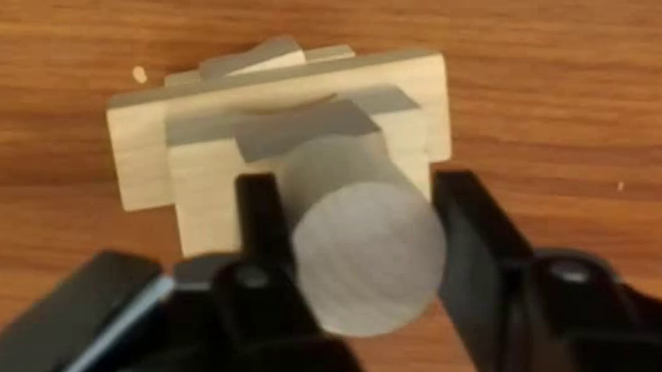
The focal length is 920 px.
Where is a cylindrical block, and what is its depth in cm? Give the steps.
Position in the image: (366, 224)
Edge pixels: (345, 137), (386, 332)
Size in pixels = sqrt((386 - 345)**2 + (332 - 137)**2) = 199 px
Real size ~ 3.7 cm
Depth = focal length * real size / size in pixels = 920 * 3.7 / 199 = 17.1 cm
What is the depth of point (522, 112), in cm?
30.6
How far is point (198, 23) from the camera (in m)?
0.296
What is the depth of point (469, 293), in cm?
15.0
